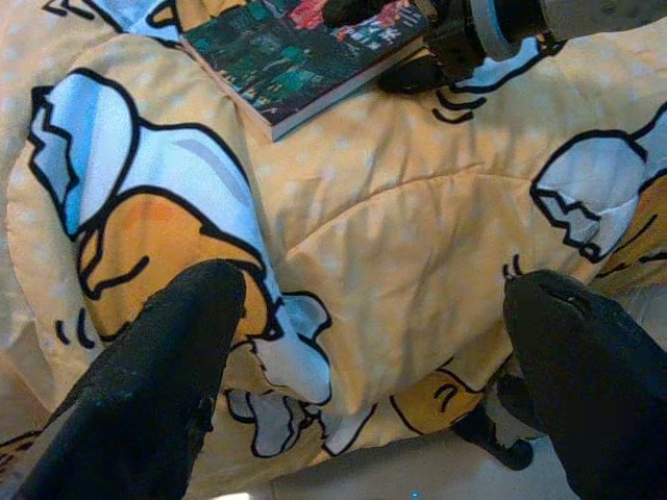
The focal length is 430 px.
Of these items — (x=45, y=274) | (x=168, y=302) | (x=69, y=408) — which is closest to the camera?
(x=69, y=408)

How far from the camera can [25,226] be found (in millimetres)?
265

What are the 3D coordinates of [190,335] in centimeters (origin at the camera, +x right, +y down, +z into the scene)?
(-2.5, 1.4, 7.2)

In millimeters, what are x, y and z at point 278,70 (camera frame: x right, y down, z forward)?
(-45, -141, 330)

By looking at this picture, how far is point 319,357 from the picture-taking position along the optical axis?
1.111ft

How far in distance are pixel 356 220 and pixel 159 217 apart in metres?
0.13

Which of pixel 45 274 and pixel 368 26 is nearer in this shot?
pixel 45 274

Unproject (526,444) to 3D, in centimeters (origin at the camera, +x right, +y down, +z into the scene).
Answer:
(33.1, 33.5, 74.1)

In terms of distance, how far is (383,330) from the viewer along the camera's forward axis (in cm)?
34.5

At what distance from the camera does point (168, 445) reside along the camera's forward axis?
0.07 m

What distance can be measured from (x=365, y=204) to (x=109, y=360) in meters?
0.24

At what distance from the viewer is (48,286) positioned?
26.9 cm

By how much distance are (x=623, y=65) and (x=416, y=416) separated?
0.46 meters

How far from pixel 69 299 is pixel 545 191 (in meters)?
0.35

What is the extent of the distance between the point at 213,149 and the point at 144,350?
237mm

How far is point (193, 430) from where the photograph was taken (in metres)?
0.07

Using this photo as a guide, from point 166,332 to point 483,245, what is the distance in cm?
30.2

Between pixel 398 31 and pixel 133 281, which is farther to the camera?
pixel 398 31

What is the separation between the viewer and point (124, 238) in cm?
27.5

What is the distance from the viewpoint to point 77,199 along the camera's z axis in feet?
0.92

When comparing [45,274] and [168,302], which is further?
[45,274]

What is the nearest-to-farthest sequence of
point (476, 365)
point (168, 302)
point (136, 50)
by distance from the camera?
point (168, 302), point (136, 50), point (476, 365)

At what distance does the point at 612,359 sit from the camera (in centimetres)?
6.8
